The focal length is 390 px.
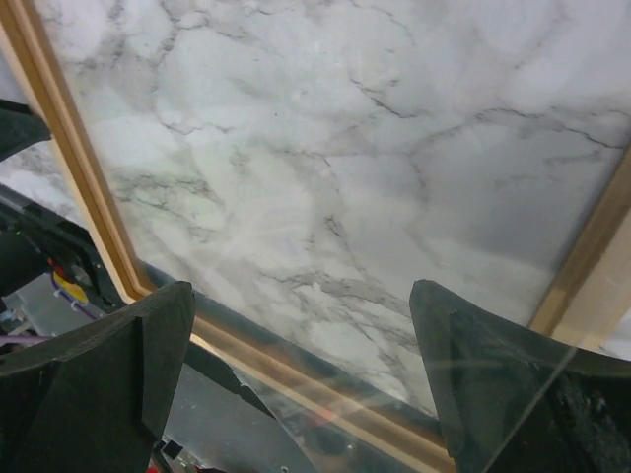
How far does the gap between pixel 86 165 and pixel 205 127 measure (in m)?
0.132

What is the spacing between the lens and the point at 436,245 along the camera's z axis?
0.564 ft

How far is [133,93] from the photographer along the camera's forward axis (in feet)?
0.719

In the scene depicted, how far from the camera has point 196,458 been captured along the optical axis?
712mm

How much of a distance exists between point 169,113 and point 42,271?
360mm

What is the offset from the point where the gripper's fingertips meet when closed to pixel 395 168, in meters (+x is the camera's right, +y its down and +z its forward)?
(0.038, -0.049, 0.011)

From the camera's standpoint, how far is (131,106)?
0.227 meters

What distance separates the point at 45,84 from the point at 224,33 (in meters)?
0.153

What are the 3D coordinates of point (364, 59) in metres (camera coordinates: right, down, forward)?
(0.017, -0.066, 0.141)

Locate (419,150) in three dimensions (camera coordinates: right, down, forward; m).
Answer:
(0.039, -0.034, 0.150)

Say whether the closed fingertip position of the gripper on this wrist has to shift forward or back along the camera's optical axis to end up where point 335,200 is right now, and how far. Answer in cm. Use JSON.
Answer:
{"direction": "forward", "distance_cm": 3.8}

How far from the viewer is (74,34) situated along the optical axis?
0.217m

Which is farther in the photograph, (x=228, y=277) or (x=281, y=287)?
(x=228, y=277)

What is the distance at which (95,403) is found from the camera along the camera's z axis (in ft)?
0.270

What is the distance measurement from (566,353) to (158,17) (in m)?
0.205

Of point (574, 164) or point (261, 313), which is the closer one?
point (574, 164)

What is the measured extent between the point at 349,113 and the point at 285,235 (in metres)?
0.086

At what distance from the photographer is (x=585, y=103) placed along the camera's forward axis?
0.114 meters

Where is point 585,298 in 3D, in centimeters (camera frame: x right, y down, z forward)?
(9.5, 2.1, 13.5)

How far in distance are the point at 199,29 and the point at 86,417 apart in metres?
0.159

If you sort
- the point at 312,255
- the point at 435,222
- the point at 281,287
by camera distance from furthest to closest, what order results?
1. the point at 281,287
2. the point at 312,255
3. the point at 435,222

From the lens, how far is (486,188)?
145mm

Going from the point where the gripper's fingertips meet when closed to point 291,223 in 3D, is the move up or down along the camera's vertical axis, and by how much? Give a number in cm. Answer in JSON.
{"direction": "up", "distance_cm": 2.8}

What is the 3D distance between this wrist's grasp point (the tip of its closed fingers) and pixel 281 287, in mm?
106

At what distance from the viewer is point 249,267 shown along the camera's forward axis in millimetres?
259

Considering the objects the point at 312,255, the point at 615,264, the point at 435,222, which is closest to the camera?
the point at 615,264

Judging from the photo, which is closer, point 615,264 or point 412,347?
point 615,264
